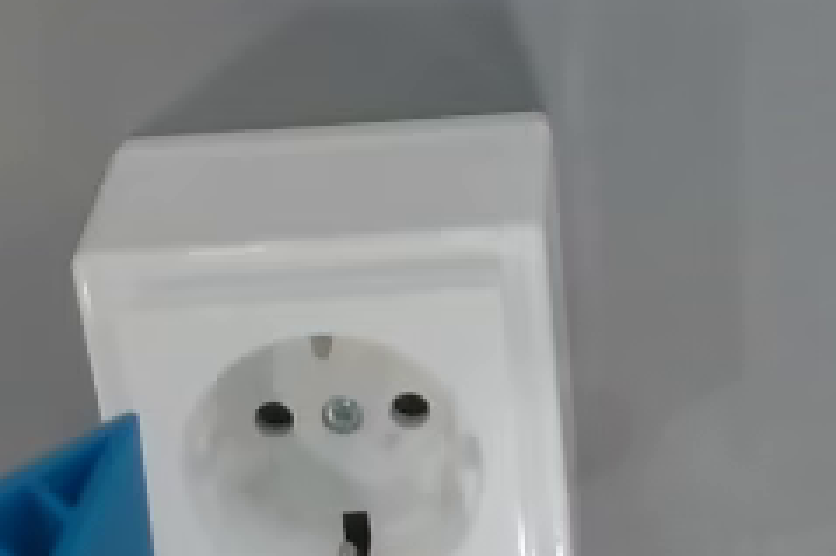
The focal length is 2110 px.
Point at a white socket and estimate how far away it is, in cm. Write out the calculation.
Position in the image: (323, 305)
Edge pixels: (104, 401), (565, 370)
Apparent size = √((565 - 104)² + (401 - 370)²) = 462 px
Real size ≈ 6.1 cm
Distance from the camera = focal length · real size / apparent size = 2110 · 6.1 / 462 = 27.9 cm
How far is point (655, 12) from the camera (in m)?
0.302
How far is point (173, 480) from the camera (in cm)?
28.3
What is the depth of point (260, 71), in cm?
30.6
